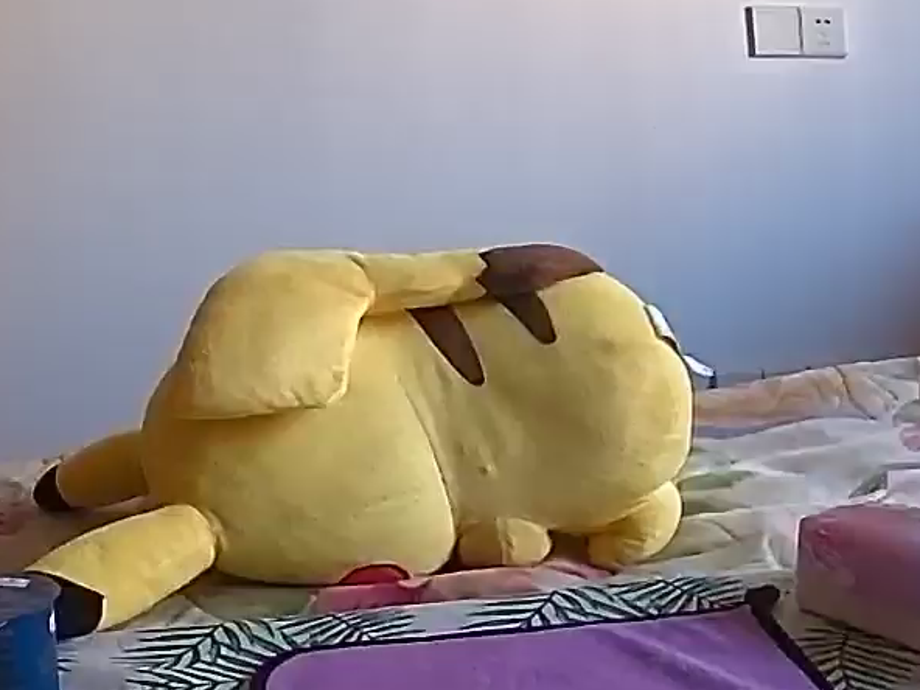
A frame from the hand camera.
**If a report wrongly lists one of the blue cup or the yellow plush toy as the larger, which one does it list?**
The blue cup

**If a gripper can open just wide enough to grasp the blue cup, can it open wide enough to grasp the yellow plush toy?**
No

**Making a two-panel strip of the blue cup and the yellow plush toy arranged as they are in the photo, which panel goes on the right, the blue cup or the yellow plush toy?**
The yellow plush toy

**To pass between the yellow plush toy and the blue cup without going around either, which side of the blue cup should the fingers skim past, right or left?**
Right

